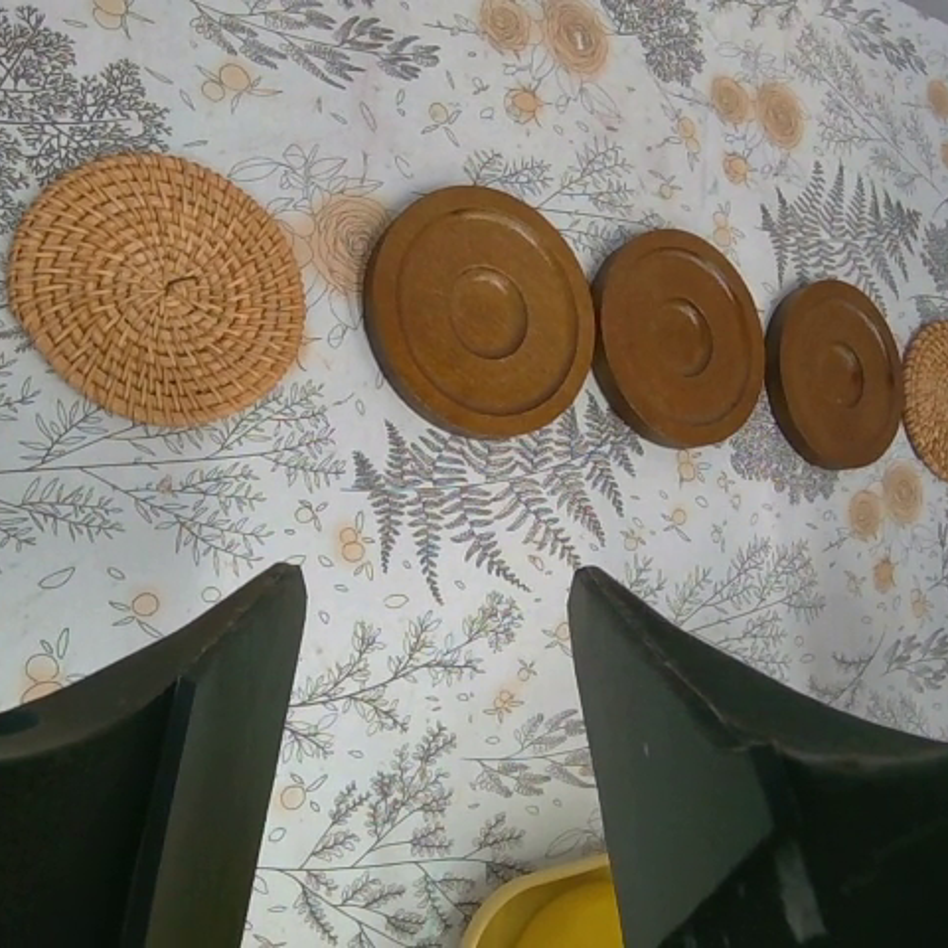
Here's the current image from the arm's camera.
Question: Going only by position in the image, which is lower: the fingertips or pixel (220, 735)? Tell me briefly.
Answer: Pixel (220, 735) is lower in the image.

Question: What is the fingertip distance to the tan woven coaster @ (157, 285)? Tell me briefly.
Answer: 0.180 m in a straight line.

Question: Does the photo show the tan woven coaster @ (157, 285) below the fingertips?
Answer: No.

